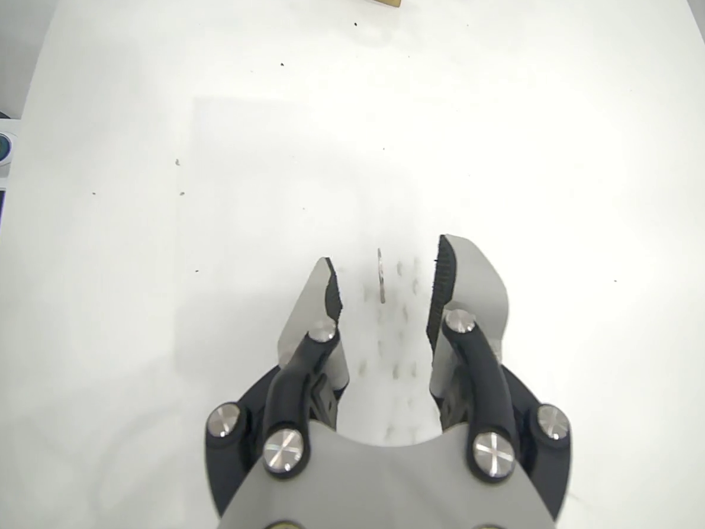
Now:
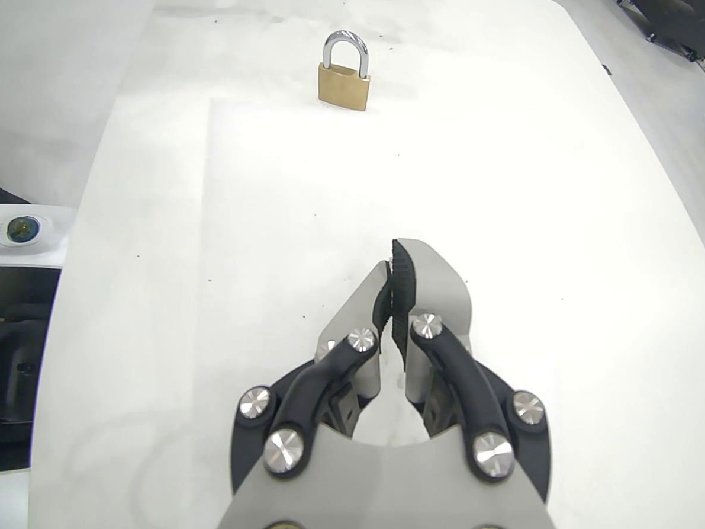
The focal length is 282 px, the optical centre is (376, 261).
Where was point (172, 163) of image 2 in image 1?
[137, 64]
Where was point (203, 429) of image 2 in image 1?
[184, 407]
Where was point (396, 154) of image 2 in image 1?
[436, 72]
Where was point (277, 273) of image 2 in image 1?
[274, 224]
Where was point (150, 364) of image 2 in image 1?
[118, 329]
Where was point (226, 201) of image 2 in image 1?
[208, 120]
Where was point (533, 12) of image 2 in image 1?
out of view
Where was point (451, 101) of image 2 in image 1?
[511, 8]
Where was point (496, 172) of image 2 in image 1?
[558, 111]
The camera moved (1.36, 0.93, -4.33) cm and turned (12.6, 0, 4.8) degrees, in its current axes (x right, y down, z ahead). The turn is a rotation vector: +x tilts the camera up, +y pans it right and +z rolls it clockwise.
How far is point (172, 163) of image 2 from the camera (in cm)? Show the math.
In image 1: (137, 64)
Lens distortion: too large to triangulate
Depth by eye ≈ 21.6 cm
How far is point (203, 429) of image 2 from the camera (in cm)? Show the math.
In image 1: (184, 407)
Lens distortion: too large to triangulate
Depth by eye ≈ 15.6 cm
